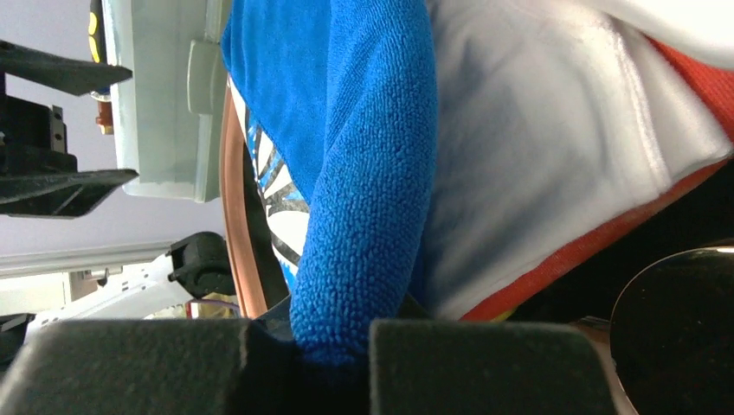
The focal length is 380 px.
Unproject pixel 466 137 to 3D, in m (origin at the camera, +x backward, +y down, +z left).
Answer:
(-0.142, -0.026, -0.035)

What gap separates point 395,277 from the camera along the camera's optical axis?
0.279ft

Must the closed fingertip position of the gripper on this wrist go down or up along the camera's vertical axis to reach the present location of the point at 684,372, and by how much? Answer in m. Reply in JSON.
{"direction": "down", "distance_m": 0.021}

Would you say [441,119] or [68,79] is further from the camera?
[68,79]

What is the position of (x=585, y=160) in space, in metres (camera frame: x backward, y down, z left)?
(-0.112, -0.014, -0.063)

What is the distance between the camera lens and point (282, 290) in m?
0.354

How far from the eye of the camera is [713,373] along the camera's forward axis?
84mm

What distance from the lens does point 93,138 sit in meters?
0.643

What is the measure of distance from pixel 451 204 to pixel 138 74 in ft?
1.488

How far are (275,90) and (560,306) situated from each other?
7.79 inches

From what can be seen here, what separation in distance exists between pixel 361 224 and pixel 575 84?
8.2cm

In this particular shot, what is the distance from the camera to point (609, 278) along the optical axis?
5.69 inches

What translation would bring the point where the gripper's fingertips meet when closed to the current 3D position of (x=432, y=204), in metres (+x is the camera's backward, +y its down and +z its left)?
(-0.003, -0.019, -0.029)

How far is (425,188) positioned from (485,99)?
0.057m

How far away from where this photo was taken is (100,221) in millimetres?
721

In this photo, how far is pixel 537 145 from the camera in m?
0.123

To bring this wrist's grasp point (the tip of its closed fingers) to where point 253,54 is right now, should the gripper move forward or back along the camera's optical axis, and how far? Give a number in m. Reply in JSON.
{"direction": "forward", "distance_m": 0.098}

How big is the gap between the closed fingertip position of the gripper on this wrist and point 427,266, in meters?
0.029

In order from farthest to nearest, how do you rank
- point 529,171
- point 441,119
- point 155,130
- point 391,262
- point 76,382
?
point 155,130
point 441,119
point 529,171
point 391,262
point 76,382

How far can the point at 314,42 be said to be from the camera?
195 millimetres

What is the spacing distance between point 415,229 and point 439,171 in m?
0.062

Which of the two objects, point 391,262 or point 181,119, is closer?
point 391,262

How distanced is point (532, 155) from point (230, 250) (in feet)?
1.090

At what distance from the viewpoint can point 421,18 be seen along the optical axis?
0.119 meters

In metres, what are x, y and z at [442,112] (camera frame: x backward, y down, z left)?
(-0.149, -0.037, -0.027)

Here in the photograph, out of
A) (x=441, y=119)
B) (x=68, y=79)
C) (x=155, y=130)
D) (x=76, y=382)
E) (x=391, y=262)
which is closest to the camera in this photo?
(x=76, y=382)

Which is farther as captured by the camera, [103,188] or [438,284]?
[103,188]
